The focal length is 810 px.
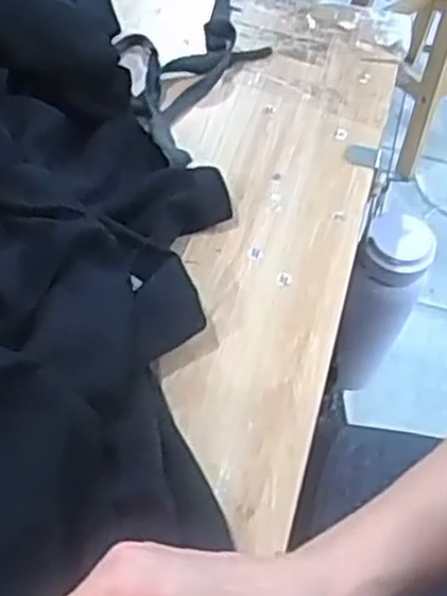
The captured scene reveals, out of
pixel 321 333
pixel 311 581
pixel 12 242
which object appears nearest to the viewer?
pixel 311 581

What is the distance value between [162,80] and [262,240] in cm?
19.5

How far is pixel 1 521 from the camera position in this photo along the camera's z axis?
403 millimetres

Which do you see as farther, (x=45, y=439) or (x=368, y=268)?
(x=368, y=268)

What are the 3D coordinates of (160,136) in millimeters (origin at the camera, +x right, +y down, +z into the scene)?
(-53, -136, 675)

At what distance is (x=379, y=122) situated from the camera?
27.64 inches

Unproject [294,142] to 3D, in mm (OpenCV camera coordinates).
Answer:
(60, -132, 688)

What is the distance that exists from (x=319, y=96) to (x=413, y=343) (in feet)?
2.806

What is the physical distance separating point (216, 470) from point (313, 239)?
20.2 cm

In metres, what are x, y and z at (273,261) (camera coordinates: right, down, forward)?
(0.037, -0.028, 0.615)

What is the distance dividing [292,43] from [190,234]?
0.818 ft

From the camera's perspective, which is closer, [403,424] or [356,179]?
[356,179]

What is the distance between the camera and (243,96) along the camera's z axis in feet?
2.342

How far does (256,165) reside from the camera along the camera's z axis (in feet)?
2.191

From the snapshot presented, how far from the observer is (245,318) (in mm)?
589

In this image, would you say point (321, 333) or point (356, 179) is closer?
point (321, 333)

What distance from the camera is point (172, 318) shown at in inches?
21.98

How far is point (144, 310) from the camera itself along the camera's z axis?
1.827 ft

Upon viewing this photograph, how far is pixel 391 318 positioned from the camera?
78.9 centimetres

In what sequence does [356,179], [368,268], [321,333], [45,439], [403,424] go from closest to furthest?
[45,439], [321,333], [356,179], [368,268], [403,424]

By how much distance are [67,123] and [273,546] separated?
35.4cm

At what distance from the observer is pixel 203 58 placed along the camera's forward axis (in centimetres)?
72.8

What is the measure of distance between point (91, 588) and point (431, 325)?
4.276 ft
